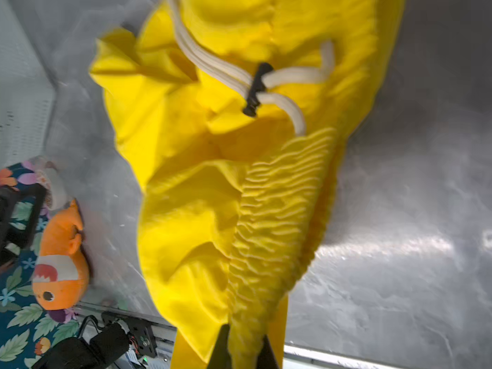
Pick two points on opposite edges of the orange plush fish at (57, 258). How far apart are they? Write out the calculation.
True size ≈ 18.6 cm
Opposite edges: (52, 218), (64, 308)
Size in pixels = sqrt((64 - 52)^2 + (308 - 218)^2) = 91 px
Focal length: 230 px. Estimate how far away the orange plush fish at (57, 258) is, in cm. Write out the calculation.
Distance from the camera = focal length * true size / size in pixels = 230 * 18.6 / 91 = 47.0 cm
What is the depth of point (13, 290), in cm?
62.2
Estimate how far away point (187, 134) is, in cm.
22.2
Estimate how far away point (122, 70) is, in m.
0.249
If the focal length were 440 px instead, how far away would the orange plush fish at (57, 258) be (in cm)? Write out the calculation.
Distance from the camera = focal length * true size / size in pixels = 440 * 18.6 / 91 = 89.9 cm
